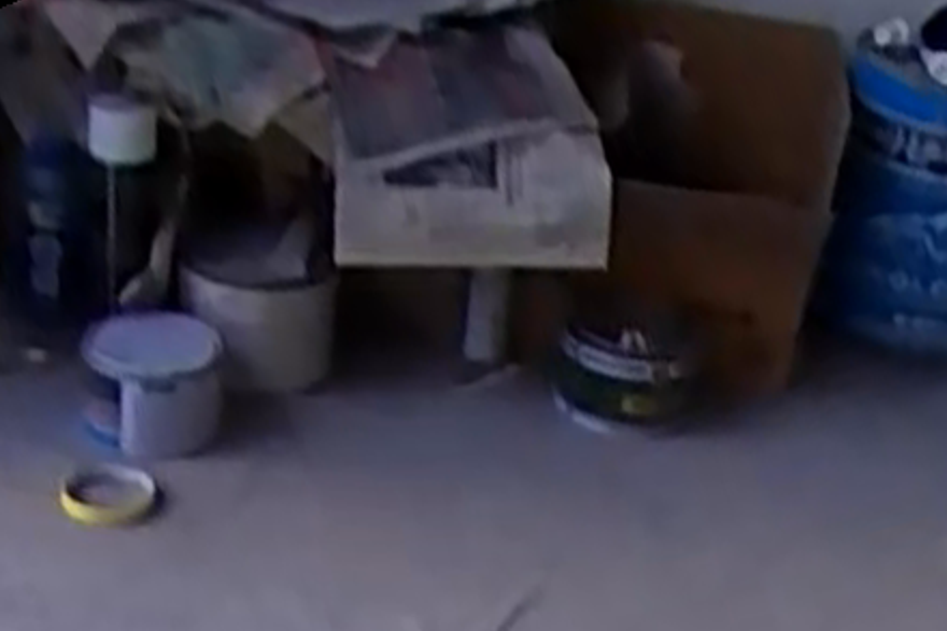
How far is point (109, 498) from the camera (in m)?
1.50
